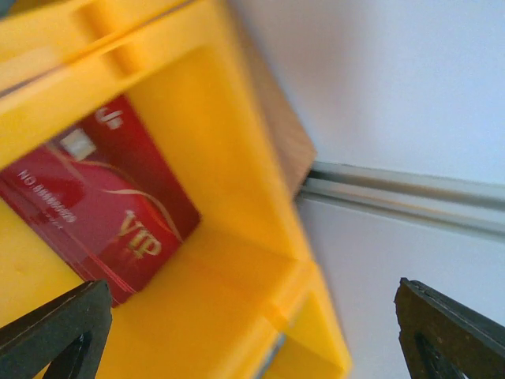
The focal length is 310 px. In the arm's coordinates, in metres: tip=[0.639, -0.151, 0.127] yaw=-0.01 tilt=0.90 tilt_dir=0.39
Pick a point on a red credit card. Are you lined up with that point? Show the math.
Red credit card: at (97, 191)
Where the gripper would land if lowered vertically: (124, 241)
Gap right in the image ≈ -0.011 m
Gap up in the image ≈ 0.025 m
Image right, in the arm's axes = (cos(yaw), sin(yaw)) = (cos(-0.01), sin(-0.01)) = (1.000, -0.010)
Image up, in the arm's axes = (-sin(yaw), cos(yaw)) = (0.010, 1.000)
Move = gap right · image right + gap up · image up = -0.011 · (1.000, -0.010) + 0.025 · (0.010, 1.000) = (-0.011, 0.025) m
Target = tip + move = (0.639, -0.151) + (-0.011, 0.025) = (0.628, -0.126) m
Length of the move = √((-0.011)² + 0.025²) = 0.027 m
Lined up (within 0.02 m)? 0.027 ≥ 0.02, so no
